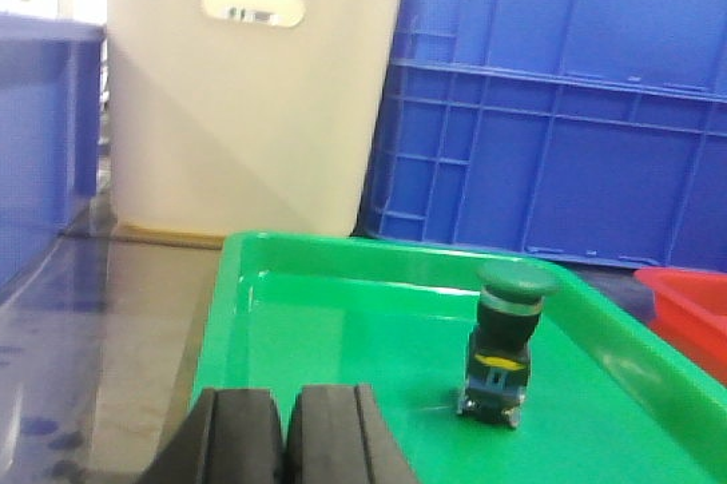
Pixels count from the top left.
(1) If I'm looking through this camera, how far away is the green button? I need it in m. A rough figure will do.
Solution: 0.31 metres
(2) How long do you think the green button is? I need it in m. A rough figure will do.
Solution: 0.08 metres
(3) Estimate the real-world distance between the green button and the green tray. I need it in m. A rough figure will do.
Solution: 0.09 metres
